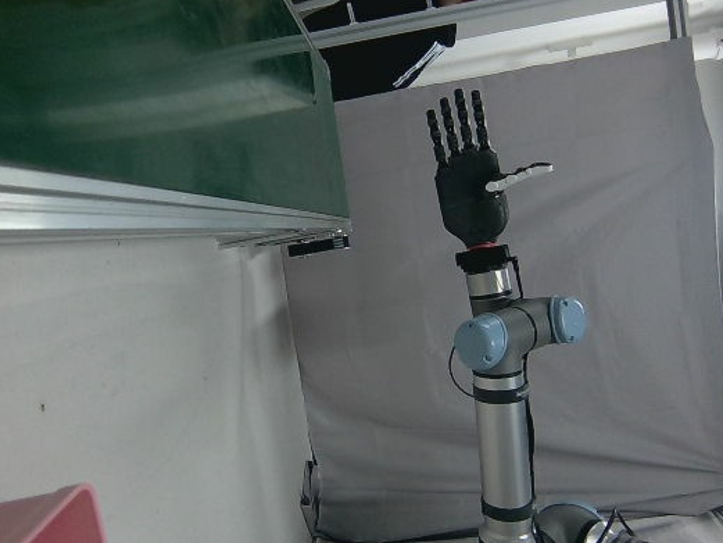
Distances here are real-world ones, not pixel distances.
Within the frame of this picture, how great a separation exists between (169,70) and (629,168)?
1.243m

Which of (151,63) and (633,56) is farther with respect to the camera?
(633,56)

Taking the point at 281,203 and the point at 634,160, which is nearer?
the point at 281,203

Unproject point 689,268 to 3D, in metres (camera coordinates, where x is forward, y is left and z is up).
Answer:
(1.387, -0.695, 0.006)

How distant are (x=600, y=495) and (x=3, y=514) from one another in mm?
1357

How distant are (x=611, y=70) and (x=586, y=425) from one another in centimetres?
76.3

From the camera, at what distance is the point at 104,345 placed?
2.015ft

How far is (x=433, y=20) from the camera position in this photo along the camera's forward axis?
4.495 feet

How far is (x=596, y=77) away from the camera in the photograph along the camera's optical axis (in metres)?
1.362

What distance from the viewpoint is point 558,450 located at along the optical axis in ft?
4.706

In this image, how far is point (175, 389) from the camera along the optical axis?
766 mm

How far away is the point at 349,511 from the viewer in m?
1.459

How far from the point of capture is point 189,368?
82.0 centimetres

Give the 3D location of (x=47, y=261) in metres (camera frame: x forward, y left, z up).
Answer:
(0.537, 0.268, 0.008)

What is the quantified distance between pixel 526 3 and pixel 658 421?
93.4 cm

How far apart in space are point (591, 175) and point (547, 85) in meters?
0.213

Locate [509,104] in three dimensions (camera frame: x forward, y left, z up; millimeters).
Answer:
(1379, -316, 356)

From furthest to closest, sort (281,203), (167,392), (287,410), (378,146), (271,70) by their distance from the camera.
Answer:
(378,146), (287,410), (167,392), (271,70), (281,203)

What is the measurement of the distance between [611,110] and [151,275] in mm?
1050

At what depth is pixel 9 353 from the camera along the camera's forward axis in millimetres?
471

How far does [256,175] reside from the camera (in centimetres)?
49.2

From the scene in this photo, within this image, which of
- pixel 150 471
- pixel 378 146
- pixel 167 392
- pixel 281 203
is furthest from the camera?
pixel 378 146

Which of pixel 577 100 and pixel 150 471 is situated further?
pixel 577 100
